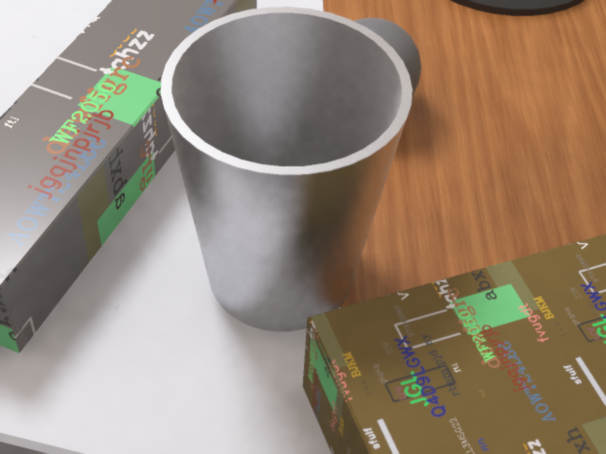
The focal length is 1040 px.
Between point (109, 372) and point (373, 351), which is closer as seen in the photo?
point (373, 351)

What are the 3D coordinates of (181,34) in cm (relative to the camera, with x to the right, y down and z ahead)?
(-4.7, -7.4, 40.1)

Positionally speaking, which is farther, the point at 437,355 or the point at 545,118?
the point at 545,118

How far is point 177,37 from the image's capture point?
400 millimetres

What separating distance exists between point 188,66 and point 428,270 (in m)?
0.118

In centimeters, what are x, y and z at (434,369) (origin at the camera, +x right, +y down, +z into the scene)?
(3.8, 4.1, 30.0)

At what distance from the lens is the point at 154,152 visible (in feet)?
1.288

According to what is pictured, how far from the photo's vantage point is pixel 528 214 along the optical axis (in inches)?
15.56

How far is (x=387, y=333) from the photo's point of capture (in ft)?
1.010

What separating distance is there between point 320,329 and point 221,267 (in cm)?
4.5

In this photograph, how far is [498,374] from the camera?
30.0 centimetres

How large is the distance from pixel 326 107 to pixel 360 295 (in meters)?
0.068

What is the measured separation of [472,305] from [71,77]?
6.76 inches

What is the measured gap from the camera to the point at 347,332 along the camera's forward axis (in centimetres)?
30.7

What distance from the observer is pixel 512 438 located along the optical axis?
0.286 meters

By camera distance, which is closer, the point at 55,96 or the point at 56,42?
the point at 55,96

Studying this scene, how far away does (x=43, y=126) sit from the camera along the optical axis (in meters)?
0.366
